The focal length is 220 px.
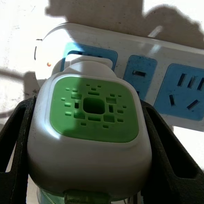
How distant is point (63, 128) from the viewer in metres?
0.08

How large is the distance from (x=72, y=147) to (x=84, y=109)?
1.9 centimetres

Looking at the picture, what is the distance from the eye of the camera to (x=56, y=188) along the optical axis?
0.08 m

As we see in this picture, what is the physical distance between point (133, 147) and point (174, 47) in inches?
4.37

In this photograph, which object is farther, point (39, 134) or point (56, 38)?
point (56, 38)

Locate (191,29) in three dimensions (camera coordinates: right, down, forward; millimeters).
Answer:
(64, -53, 180)

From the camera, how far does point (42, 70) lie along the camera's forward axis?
16.8cm

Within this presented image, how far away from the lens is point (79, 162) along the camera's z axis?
7.5cm

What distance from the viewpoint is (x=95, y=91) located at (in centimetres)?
9.1

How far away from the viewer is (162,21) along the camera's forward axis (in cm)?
17.6

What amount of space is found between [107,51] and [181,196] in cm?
11.2

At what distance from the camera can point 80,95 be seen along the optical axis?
8.9 centimetres

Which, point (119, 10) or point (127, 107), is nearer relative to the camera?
point (127, 107)

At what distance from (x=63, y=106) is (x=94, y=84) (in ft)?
0.06

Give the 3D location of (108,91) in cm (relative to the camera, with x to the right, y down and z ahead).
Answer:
(0.2, -0.4, 9.3)

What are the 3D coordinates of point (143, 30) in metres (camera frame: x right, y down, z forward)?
(0.030, -0.052, 0.178)

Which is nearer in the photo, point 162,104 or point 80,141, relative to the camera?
point 80,141

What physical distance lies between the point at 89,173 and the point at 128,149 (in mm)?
15

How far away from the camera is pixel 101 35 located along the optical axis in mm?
159

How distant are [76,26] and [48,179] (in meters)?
0.12

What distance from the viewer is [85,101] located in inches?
3.47
